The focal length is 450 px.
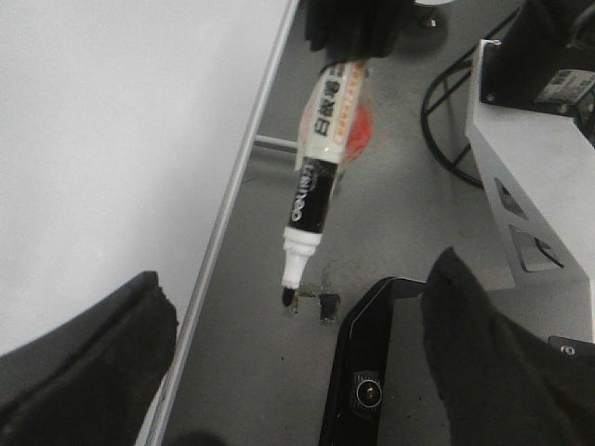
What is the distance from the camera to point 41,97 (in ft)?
1.09

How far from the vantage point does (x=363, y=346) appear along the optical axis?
99.2 cm

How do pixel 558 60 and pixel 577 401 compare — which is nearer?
pixel 577 401

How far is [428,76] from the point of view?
1522 mm

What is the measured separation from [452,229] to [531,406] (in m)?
1.28

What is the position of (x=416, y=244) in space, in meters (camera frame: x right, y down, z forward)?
(0.325, 0.117, 1.260)

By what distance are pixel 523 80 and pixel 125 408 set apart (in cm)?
45.2

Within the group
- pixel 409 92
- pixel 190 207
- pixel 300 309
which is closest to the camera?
pixel 190 207

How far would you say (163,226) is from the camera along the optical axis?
0.42 m

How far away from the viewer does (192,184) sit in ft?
1.50

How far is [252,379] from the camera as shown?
107.2 cm

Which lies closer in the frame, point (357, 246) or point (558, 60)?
point (558, 60)

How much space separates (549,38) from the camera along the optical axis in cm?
38.5

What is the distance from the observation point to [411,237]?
126.9 cm

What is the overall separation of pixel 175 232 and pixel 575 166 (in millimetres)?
402

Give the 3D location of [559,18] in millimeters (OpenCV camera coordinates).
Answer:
(211, -149, 371)

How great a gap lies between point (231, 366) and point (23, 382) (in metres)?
1.08

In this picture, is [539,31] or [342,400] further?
[342,400]

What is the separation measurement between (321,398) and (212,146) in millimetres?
790

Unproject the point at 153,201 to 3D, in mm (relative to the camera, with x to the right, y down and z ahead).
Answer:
(-131, -1, 414)

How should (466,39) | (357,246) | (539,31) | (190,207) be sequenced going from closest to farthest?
(539,31) → (190,207) → (357,246) → (466,39)

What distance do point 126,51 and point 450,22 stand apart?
1.51 metres

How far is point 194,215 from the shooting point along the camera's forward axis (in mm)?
456
